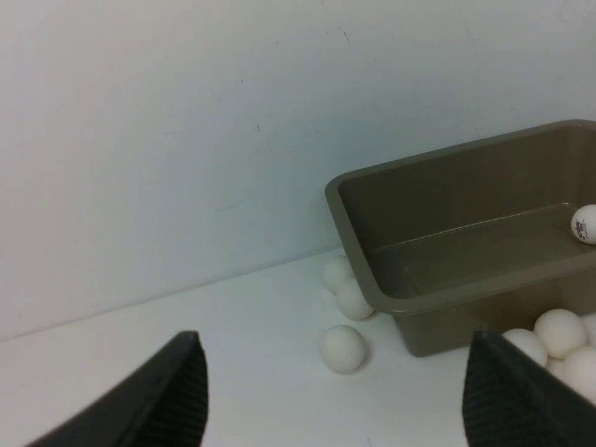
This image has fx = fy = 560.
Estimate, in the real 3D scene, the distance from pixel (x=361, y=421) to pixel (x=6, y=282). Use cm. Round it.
40
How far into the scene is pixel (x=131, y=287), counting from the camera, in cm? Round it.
65
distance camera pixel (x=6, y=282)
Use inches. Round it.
24
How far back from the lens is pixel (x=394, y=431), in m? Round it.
0.45
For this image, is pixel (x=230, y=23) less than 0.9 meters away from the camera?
Yes
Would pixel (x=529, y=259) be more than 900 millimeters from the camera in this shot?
No
